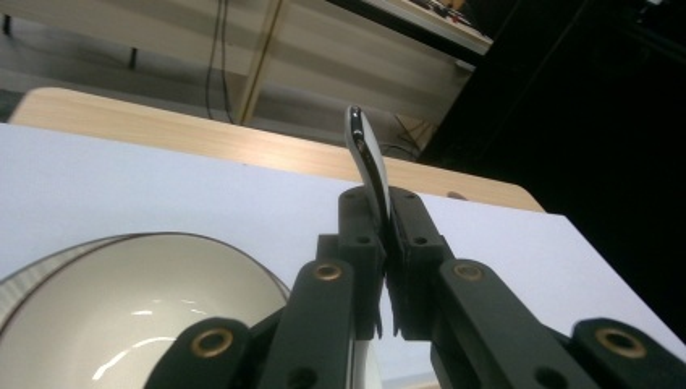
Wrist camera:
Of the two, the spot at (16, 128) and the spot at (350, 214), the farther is the spot at (16, 128).
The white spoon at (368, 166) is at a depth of 8.8 cm.
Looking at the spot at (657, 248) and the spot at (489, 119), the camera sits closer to the spot at (657, 248).
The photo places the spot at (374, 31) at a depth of 149.0 cm.
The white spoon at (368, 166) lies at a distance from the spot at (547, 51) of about 148.4 cm.
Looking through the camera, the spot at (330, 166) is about 47.2 cm away.
